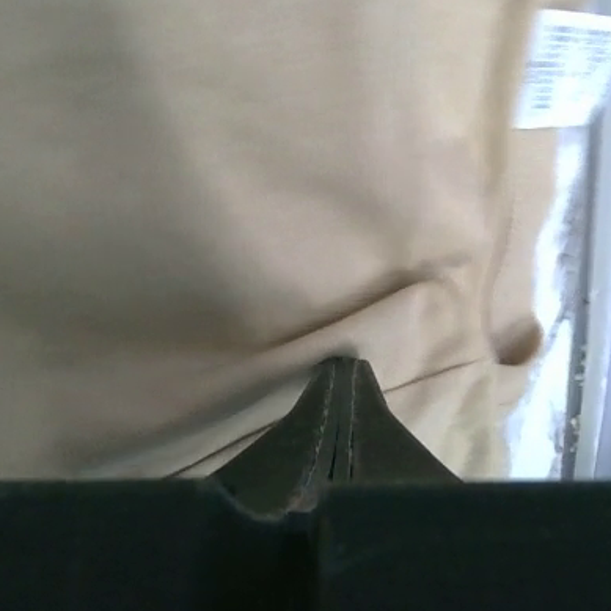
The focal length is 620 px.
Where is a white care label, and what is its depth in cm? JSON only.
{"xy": [578, 52], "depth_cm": 18.3}
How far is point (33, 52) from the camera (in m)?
0.093
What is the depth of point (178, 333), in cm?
12.7
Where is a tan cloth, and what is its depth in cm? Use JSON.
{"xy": [187, 154], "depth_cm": 11.2}
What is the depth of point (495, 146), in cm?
17.6
